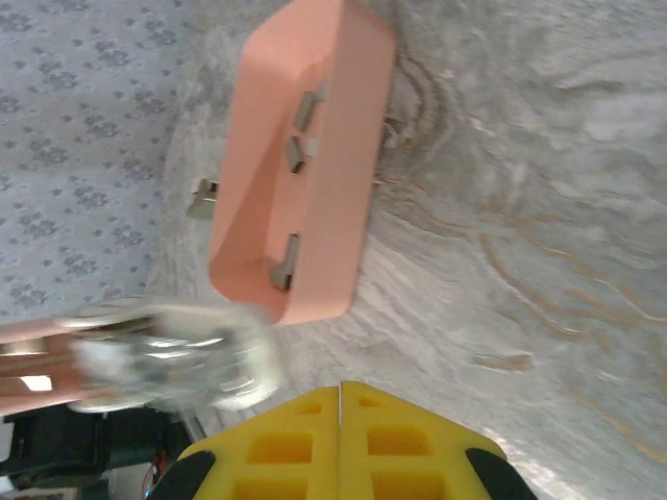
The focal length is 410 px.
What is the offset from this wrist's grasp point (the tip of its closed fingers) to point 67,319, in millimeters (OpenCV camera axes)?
(-74, -17, 16)

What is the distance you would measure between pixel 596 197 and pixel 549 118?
1.39 inches

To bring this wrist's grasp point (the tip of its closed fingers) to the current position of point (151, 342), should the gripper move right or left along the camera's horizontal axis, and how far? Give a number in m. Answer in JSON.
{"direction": "left", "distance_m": 0.050}

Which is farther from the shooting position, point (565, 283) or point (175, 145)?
point (175, 145)

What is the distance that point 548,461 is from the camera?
13.5 cm

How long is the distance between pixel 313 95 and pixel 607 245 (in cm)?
21.0

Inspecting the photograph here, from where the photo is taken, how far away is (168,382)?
0.107 m

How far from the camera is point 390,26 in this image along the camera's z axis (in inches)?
8.60

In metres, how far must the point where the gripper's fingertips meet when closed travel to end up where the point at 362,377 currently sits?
0.127

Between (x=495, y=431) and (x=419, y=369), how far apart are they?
0.042 metres

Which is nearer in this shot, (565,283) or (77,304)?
(565,283)

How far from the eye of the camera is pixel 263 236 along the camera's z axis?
317mm

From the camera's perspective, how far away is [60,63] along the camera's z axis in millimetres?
613

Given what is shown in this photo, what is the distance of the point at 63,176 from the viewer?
2.109 feet

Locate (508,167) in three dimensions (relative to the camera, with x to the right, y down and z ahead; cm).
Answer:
(6.8, -3.3, 15.9)

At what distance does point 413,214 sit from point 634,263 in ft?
0.313

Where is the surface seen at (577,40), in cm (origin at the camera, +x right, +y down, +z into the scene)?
(8.5, -7.4, 14.2)

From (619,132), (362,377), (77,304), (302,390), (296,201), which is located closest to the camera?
(619,132)

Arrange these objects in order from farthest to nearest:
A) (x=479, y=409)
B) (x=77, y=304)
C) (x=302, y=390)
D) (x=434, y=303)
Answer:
(x=77, y=304) → (x=302, y=390) → (x=434, y=303) → (x=479, y=409)

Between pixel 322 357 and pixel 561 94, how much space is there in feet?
0.597

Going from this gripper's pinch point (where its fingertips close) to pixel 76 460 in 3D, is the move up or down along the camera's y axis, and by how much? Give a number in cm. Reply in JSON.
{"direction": "down", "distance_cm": 17.1}

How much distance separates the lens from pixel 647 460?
0.114 m

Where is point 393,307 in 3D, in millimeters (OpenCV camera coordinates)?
(29, 28, 202)

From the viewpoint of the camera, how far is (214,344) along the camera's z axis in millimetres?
105

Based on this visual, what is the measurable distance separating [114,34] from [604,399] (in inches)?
30.80

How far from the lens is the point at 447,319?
6.88 inches

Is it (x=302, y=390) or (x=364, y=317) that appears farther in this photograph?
(x=302, y=390)
